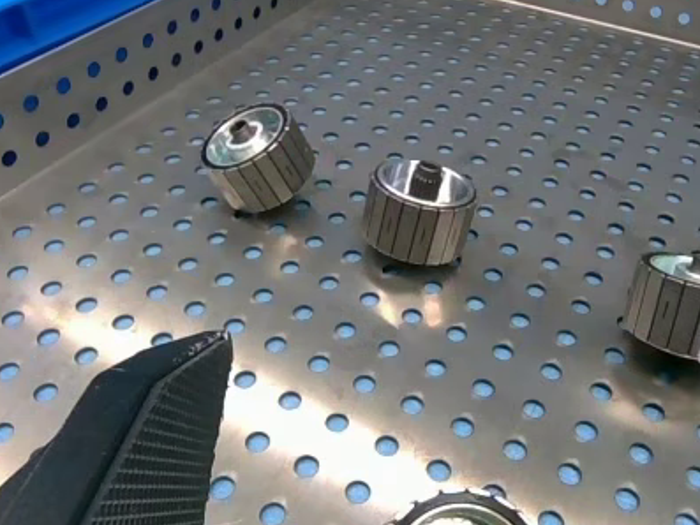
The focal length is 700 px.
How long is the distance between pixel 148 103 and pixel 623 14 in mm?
271

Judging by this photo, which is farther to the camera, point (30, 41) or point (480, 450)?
point (30, 41)

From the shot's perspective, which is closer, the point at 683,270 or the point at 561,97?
the point at 683,270

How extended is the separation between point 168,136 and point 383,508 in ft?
0.645

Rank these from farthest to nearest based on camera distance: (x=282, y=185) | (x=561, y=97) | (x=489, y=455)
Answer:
(x=561, y=97) > (x=282, y=185) > (x=489, y=455)

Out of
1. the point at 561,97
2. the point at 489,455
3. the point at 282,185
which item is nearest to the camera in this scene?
the point at 489,455

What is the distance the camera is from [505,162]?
0.298m

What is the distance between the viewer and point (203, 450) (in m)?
0.090

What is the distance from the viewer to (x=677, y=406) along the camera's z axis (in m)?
0.206

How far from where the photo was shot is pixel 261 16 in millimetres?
379

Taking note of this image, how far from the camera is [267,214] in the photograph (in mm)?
272

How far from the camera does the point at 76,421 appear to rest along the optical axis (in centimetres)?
7.2

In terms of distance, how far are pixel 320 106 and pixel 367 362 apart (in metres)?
0.155

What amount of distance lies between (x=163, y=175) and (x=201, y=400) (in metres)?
0.214

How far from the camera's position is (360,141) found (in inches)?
12.17

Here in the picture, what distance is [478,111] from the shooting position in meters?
0.329

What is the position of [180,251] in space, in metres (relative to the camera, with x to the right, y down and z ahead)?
(-0.061, -0.004, 0.256)

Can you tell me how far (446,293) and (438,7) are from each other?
9.33 inches

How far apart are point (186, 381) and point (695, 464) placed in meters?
0.165

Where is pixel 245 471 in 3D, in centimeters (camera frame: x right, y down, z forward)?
(-2.8, 5.6, 18.9)

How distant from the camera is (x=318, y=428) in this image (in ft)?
0.655

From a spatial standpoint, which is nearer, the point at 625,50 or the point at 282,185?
the point at 282,185

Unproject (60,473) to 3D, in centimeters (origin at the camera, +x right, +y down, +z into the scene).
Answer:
(-2.7, 2.0, 6.5)
